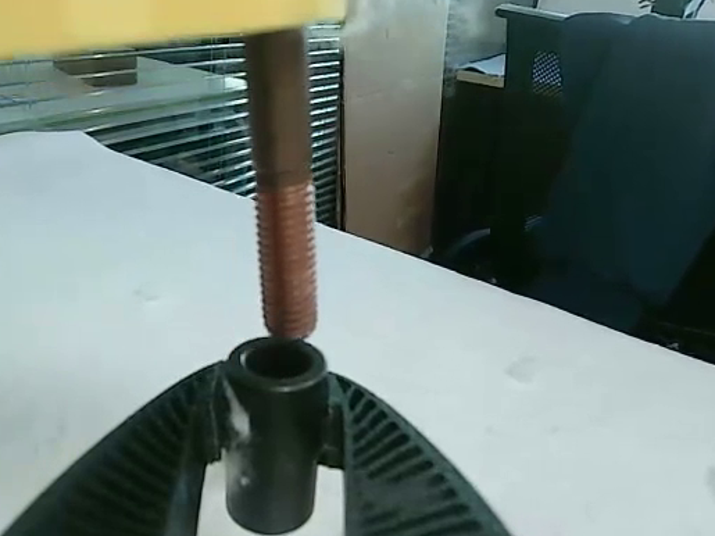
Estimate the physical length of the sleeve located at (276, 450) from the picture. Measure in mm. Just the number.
41
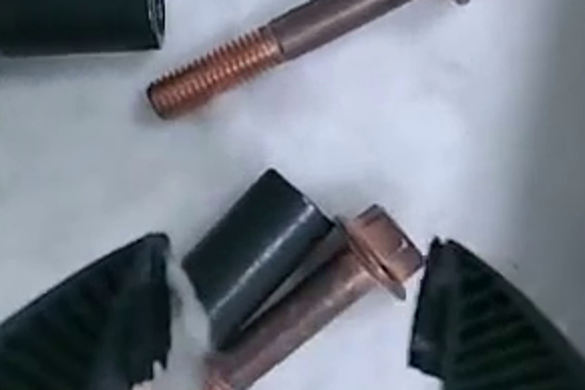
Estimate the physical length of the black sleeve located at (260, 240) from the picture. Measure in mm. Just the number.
28
